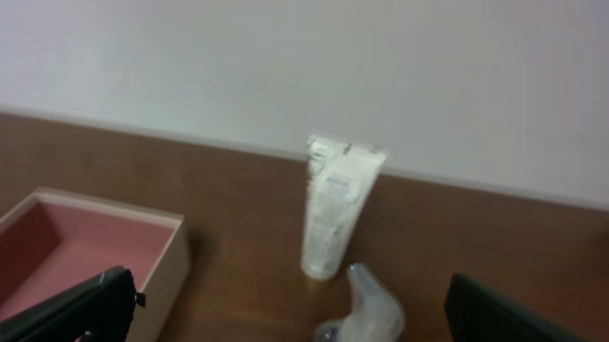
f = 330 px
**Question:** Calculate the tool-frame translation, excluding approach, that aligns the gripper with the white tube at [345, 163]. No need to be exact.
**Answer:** 56 mm right, 46 mm down

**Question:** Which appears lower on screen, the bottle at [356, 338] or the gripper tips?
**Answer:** the bottle at [356, 338]

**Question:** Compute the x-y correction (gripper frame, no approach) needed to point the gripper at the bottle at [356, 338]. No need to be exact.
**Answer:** 51 mm right, 133 mm down

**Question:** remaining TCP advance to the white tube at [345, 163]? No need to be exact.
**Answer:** about 221 mm

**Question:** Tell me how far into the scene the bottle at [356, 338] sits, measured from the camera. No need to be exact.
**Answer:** about 235 mm

